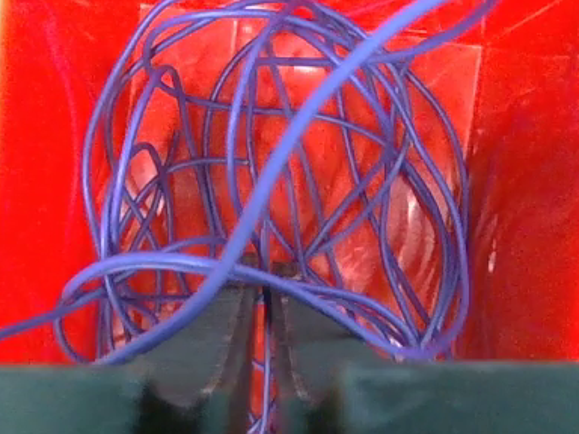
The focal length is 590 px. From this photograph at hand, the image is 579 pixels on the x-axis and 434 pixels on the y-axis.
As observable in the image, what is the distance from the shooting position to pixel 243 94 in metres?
0.153

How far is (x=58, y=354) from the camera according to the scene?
0.450 feet

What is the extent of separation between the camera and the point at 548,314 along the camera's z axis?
0.370 ft

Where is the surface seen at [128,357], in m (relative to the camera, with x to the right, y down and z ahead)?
(-0.024, 0.021, 0.087)

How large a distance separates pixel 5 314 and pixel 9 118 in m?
0.036

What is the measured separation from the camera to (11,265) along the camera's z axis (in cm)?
10.7

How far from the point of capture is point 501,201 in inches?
5.67

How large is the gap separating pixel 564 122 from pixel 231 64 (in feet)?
0.285

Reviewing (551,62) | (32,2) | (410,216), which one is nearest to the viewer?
(32,2)

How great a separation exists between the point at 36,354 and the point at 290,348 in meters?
0.065

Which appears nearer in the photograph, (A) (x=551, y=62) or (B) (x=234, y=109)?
(A) (x=551, y=62)

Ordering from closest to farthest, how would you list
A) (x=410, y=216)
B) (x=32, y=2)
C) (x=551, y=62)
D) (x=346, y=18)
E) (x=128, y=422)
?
(x=128, y=422), (x=32, y=2), (x=551, y=62), (x=346, y=18), (x=410, y=216)

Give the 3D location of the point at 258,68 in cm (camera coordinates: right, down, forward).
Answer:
(-0.9, -4.1, 16.3)

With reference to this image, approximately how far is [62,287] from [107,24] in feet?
0.206

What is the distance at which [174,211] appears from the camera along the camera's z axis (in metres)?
0.167

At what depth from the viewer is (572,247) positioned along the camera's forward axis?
106mm

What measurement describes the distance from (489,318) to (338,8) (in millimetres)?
87

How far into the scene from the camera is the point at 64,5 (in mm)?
114

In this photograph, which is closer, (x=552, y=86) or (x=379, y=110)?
(x=552, y=86)

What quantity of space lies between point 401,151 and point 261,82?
4.3 centimetres

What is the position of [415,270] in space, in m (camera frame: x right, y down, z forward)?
(0.036, 0.015, 0.172)

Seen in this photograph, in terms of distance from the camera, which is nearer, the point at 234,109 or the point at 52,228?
the point at 52,228

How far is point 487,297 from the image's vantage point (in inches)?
5.79
